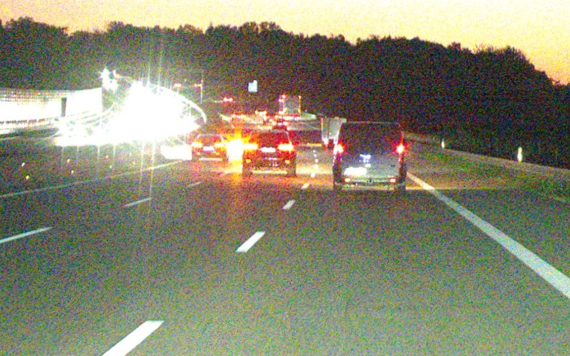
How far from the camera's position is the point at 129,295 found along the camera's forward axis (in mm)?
21280

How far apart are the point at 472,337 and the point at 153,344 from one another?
258 cm

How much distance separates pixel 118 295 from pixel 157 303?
36.5 inches

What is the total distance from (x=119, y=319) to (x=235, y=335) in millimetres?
1661

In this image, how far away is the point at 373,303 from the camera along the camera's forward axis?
20.5 metres

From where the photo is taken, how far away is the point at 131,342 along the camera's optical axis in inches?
642

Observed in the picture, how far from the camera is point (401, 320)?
18736mm

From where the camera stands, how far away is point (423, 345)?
54.2 feet

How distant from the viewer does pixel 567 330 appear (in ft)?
58.9

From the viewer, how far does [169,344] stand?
16.5 m

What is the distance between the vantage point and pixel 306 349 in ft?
52.6

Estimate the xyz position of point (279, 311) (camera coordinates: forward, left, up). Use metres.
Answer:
(19.58, 0.05, -1.19)

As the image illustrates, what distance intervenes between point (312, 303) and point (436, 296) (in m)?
1.58

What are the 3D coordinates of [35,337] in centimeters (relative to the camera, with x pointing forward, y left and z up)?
(1682, 190, -121)

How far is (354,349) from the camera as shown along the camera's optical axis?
16100 mm

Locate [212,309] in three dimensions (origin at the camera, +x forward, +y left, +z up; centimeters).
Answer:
(1959, 64, -117)
